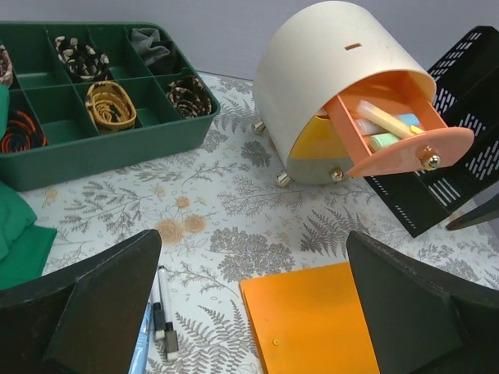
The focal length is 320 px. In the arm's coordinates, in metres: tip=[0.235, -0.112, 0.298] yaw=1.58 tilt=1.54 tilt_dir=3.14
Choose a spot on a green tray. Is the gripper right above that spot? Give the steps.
Green tray: at (43, 90)
Spot straight below the gripper: (158, 359)
Error right in the picture ≈ -0.217 m
Error up in the picture ≈ 0.291 m
Picture right, in the arm's axes = (cos(yaw), sin(yaw)) = (cos(1.58), sin(1.58)) = (-0.009, 1.000)
Picture up, in the arm's axes = (-sin(yaw), cos(yaw)) = (-1.000, -0.009)
Move = error right × picture right + error up × picture up = -0.217 × (-0.009, 1.000) + 0.291 × (-1.000, -0.009) = (-0.289, -0.220) m
Target = tip + move = (0.235, -0.112) + (-0.289, -0.220) = (-0.054, -0.332) m
Distance to move = √((-0.289)² + (-0.220)²) = 0.363 m
Lined up (within 0.02 m)? 0.363 ≥ 0.02, so no
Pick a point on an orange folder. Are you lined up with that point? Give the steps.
Orange folder: at (305, 313)
Spot straight below the gripper: (158, 359)
Error right in the picture ≈ 0.184 m
Error up in the picture ≈ 0.070 m
Picture right, in the arm's axes = (cos(yaw), sin(yaw)) = (cos(1.58), sin(1.58)) = (-0.009, 1.000)
Picture up, in the arm's axes = (-sin(yaw), cos(yaw)) = (-1.000, -0.009)
Move = error right × picture right + error up × picture up = 0.184 × (-0.009, 1.000) + 0.070 × (-1.000, -0.009) = (-0.072, 0.183) m
Target = tip + move = (0.235, -0.112) + (-0.072, 0.183) = (0.163, 0.071) m
Distance to move = √((-0.072)² + 0.183²) = 0.197 m
Lined up (within 0.02 m)? 0.197 ≥ 0.02, so no
